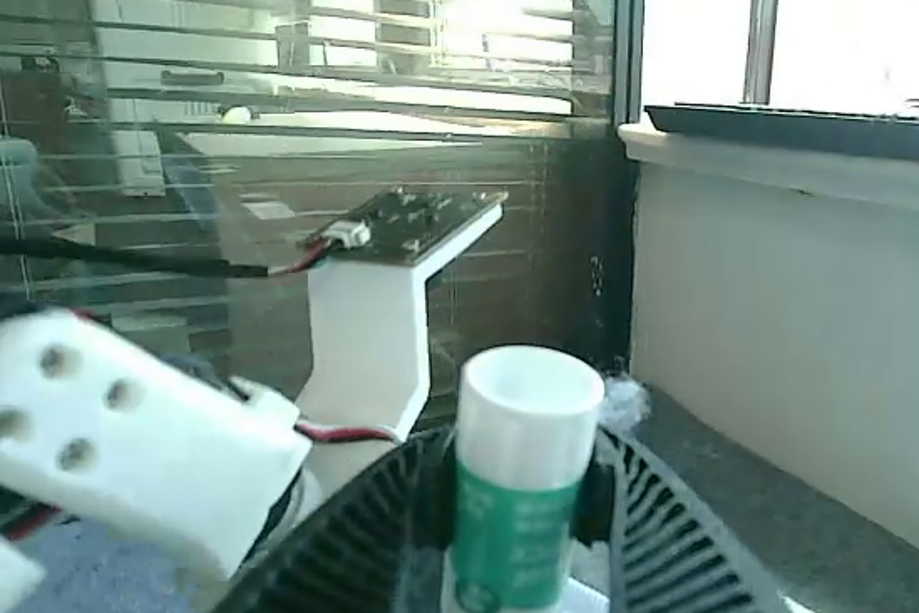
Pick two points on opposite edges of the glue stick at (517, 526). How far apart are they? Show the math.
Physical size ≈ 1.7 cm
Edges: (455, 521), (572, 531)
Size in the image = √((572 − 455)² + (531 − 521)²) = 117 px
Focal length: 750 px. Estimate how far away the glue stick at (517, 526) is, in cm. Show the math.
Distance from the camera = focal length × physical size / size in the image = 750 × 1.7 / 117 = 10.9 cm
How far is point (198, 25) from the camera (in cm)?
57.6
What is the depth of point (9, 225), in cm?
54.4
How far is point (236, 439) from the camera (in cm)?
12.6
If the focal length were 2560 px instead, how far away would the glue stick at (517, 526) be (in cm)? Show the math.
Distance from the camera = focal length × physical size / size in the image = 2560 × 1.7 / 117 = 37.2 cm
